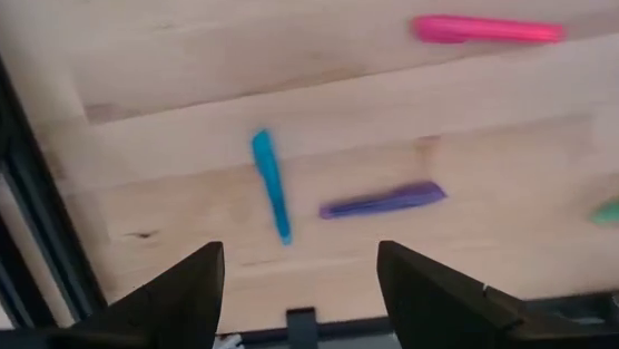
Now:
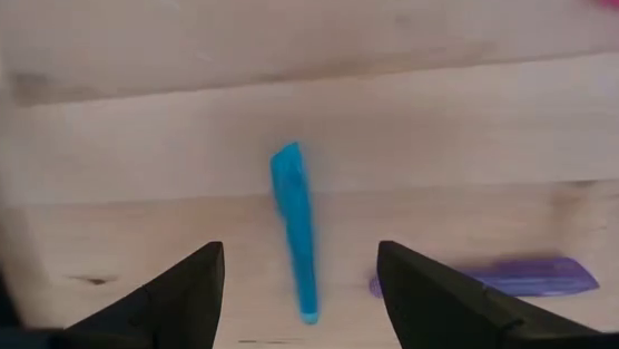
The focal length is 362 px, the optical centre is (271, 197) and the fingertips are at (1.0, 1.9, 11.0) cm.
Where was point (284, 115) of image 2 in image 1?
[257, 114]
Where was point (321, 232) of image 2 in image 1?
[287, 184]
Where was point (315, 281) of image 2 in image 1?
[287, 216]
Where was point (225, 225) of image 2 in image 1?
[226, 187]
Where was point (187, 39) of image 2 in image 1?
[196, 74]
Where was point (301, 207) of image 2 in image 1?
[273, 170]
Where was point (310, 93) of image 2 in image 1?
[270, 99]
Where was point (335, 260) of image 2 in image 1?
[298, 200]
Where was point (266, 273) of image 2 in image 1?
[255, 214]
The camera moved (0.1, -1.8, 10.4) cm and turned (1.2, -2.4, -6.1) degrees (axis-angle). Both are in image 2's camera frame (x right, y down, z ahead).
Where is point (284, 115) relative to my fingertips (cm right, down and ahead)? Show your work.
Match in image 1: (257, 114)
Lens distortion: small
With the camera's turn undone = (257, 114) rotated by (-1.2, 2.4, 6.1) degrees = (281, 122)
Disparity in y = 122 − 115 = 7 px, too small to triangulate
Estimated depth ≈ 14.8 cm
Right of the camera = (x − centre x) × depth / focal length = (284 − 271) × 14.8 / 362 = 0.5 cm
Down from the camera = (y − centre y) × depth / focal length = (115 − 197) × 14.8 / 362 = -3.4 cm
From the fingertips = (right, down, depth) − fingertips = (0.5, -3.4, 14.8) − (1.0, 1.9, 11.0) = (-0.5, -5.3, 3.8) cm
Would the fingertips close on that exact spot? no
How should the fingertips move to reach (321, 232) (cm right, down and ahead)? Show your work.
Match in image 1: (287, 184)
Lens distortion: small
With the camera's turn undone = (287, 184) rotated by (-1.2, 2.4, 6.1) degrees = (303, 194)
Disparity in y = 194 − 232 = -38 px
Pixels from centre = 194 − 197 = -3 px
Depth = (focal length × move down − pixels from centre × move ahead) / disparity = (362 × (-1.8) − (-3) × 10.4) / (-38) = (-651.6 − (-31.2)) / (-38) = -620.4 / (-38) = 16.3 cm
Right of the camera = (x − centre x) × depth / focal length = (321 − 271) × 16.3 / 362 = 2.3 cm
Down from the camera = (y − centre y) × depth / focal length = (232 − 197) × 16.3 / 362 = 1.6 cm
From the fingertips = (right, down, depth) − fingertips = (2.3, 1.6, 16.3) − (1.0, 1.9, 11.0) = (1.3, -0.3, 5.3) cm
Would the fingertips close on that exact spot? no
